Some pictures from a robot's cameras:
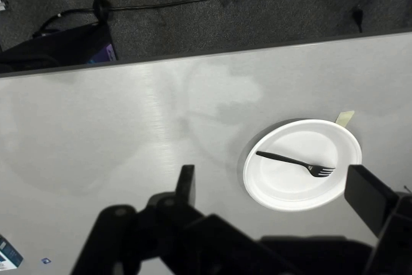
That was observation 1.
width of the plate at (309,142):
0.225 metres
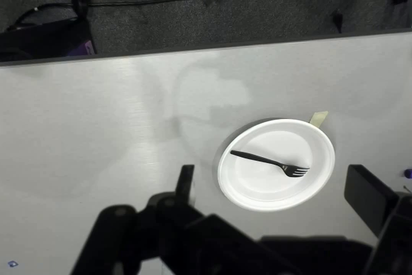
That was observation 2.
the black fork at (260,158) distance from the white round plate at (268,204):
0.125 metres
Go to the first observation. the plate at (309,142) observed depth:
0.530 metres
